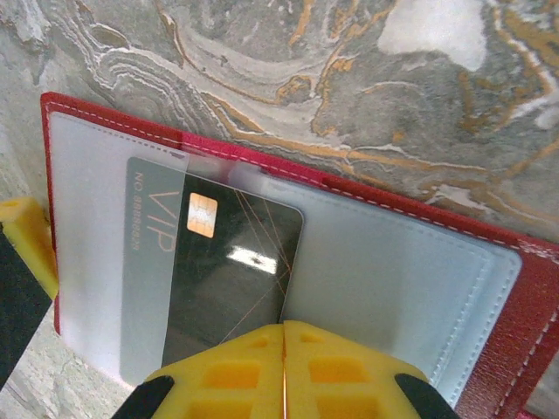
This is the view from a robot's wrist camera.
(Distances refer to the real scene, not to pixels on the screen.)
Question: Measure how far the spot at pixel (107, 223) and the spot at pixel (65, 270) are from each other.
Answer: 0.034 meters

Question: For the spot at pixel (107, 223) and the spot at pixel (451, 278), which is farther from the camera?
Answer: The spot at pixel (107, 223)

Question: Is the spot at pixel (430, 197) farther from the camera than the spot at pixel (65, 270)? Yes or no?
Answer: No

Question: Work out how much farther the spot at pixel (58, 142) lies from the camera than the spot at pixel (423, 82) does.
Answer: 0.042 meters

Question: Estimate how far from the lens the spot at pixel (502, 62) is.
Answer: 0.066 meters

Question: If you stretched a string from the spot at pixel (430, 197) straight to the spot at pixel (451, 278), how long would it be?
Answer: 0.019 meters

Question: How far apart are the spot at pixel (423, 82) and the spot at pixel (58, 142) in real space, point to point?
Answer: 0.115 meters

